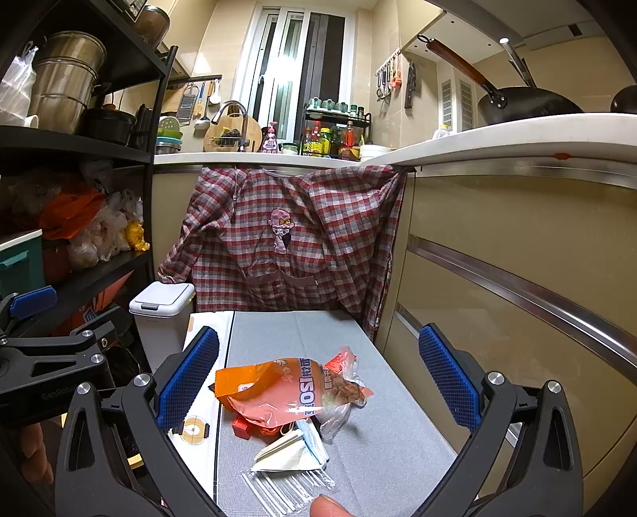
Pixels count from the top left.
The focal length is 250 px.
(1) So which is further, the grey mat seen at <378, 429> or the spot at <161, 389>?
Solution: The grey mat seen at <378, 429>, by depth.
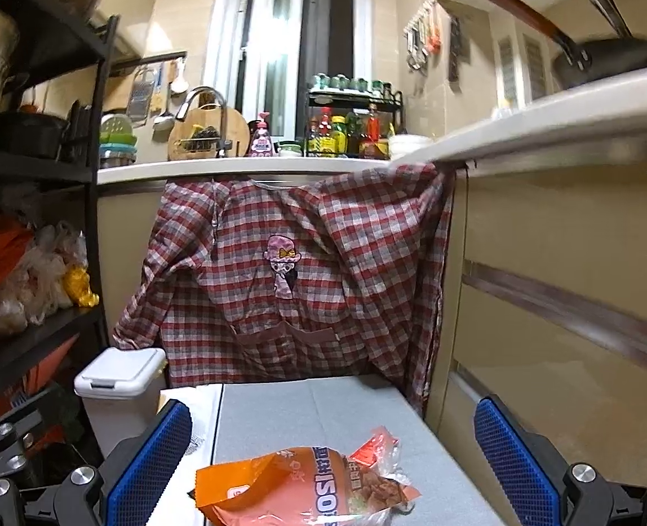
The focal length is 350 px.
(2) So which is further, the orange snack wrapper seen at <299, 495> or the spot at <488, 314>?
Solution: The spot at <488, 314>, by depth.
